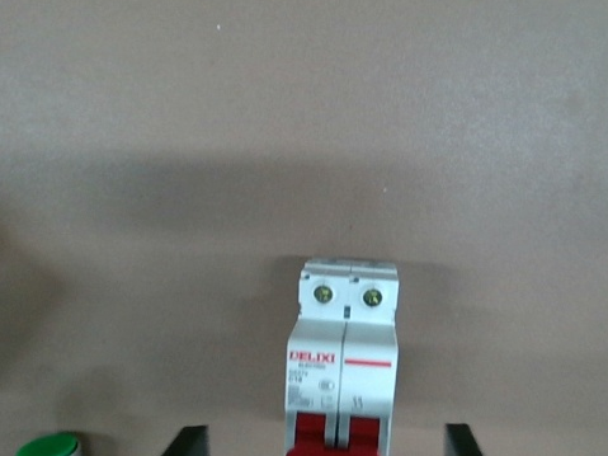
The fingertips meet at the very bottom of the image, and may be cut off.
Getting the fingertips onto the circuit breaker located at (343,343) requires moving 0.006 meters to the right, 0.032 meters up and 0.006 meters forward.
